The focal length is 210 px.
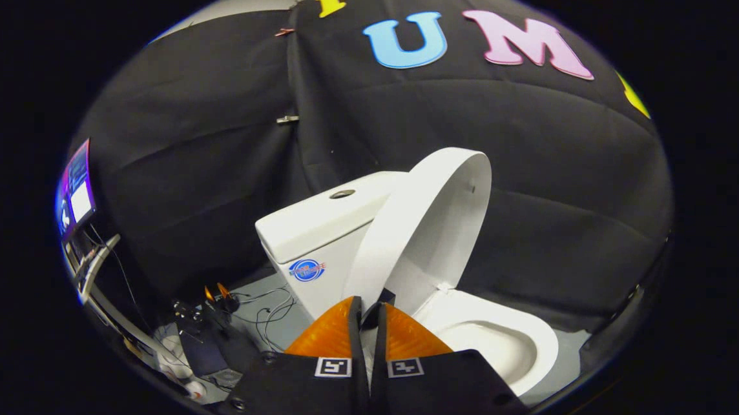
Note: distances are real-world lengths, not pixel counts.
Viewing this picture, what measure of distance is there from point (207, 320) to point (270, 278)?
0.549 metres

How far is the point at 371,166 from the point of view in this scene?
0.924m

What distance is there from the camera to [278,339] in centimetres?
69.7

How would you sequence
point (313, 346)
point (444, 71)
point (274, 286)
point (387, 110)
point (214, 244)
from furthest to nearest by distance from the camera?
point (274, 286) > point (214, 244) > point (387, 110) > point (444, 71) > point (313, 346)

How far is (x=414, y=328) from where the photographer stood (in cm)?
9.6

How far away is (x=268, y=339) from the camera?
2.295 ft

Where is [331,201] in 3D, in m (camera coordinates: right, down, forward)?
(-0.067, -0.012, 0.366)

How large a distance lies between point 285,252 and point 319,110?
3.264 ft

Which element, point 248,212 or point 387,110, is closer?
point 387,110

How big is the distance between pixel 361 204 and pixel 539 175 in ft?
1.692

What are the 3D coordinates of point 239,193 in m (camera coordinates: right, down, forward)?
(-0.652, -0.091, 0.927)

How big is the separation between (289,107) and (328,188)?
58.3cm

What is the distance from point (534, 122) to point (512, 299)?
2.394ft

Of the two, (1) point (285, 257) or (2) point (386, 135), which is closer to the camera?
(1) point (285, 257)

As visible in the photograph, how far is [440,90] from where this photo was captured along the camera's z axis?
0.555m

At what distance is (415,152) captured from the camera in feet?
2.416

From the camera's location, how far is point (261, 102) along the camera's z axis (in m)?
0.881

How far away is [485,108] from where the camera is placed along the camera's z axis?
0.487 m

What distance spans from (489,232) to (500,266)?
0.166m

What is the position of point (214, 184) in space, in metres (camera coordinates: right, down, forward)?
(-0.753, -0.142, 0.824)

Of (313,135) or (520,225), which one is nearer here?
(520,225)

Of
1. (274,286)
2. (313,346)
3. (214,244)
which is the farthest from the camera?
(274,286)

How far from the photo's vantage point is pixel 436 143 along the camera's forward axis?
0.659m
